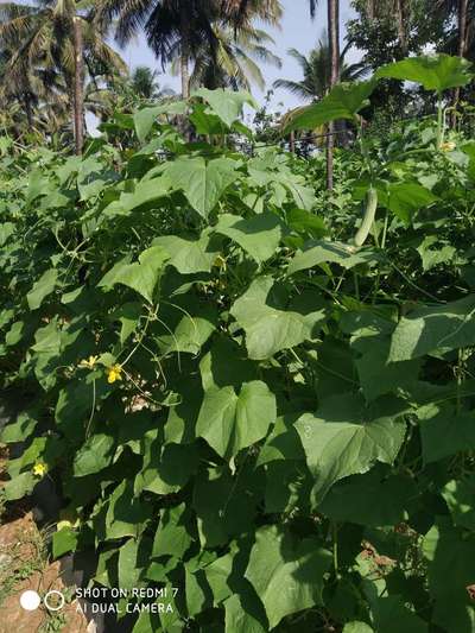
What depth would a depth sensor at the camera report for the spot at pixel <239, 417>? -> about 2.22 m
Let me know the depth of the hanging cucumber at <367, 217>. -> about 2.09 m
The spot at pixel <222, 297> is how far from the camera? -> about 2.54 m
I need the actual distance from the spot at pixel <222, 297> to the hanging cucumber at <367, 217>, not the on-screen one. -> about 0.61 m
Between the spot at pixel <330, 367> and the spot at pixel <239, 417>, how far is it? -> about 0.27 m
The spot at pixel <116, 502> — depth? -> about 2.84 m
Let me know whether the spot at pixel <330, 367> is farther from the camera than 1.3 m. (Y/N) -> Y
